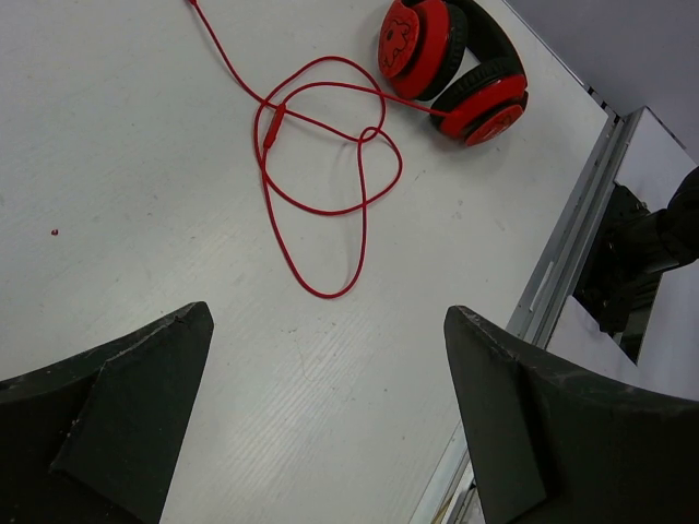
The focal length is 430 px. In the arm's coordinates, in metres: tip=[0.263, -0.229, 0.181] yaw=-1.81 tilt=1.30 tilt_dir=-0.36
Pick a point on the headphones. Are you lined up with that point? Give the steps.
Headphones: at (426, 37)
Where the gripper would land if lowered straight down: (233, 375)
Offset right in the picture ≈ 0.120 m
Offset up in the picture ≈ 0.282 m
Picture right, in the arm's axes = (cos(yaw), sin(yaw)) = (cos(-1.81), sin(-1.81)) = (-0.237, -0.972)
Picture up, in the arm's axes = (-sin(yaw), cos(yaw)) = (0.972, -0.237)
Move = offset right × picture right + offset up × picture up = 0.120 × (-0.237, -0.972) + 0.282 × (0.972, -0.237) = (0.246, -0.183) m
Target = tip + move = (0.263, -0.229) + (0.246, -0.183) = (0.509, -0.412) m
Length of the move = √(0.246² + (-0.183)²) = 0.307 m
Lined up (within 0.02 m)? 0.307 ≥ 0.02, so no
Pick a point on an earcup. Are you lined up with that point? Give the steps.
Earcup: at (452, 59)
Where the gripper would land if lowered straight down: (233, 375)
Offset right in the picture ≈ 0.145 m
Offset up in the picture ≈ 0.267 m
Picture right, in the arm's axes = (cos(yaw), sin(yaw)) = (cos(-1.81), sin(-1.81)) = (-0.237, -0.972)
Picture up, in the arm's axes = (-sin(yaw), cos(yaw)) = (0.972, -0.237)
Move = offset right × picture right + offset up × picture up = 0.145 × (-0.237, -0.972) + 0.267 × (0.972, -0.237) = (0.225, -0.204) m
Target = tip + move = (0.263, -0.229) + (0.225, -0.204) = (0.488, -0.433) m
Length of the move = √(0.225² + (-0.204)²) = 0.304 m
Lined up (within 0.02 m)? 0.304 ≥ 0.02, so no
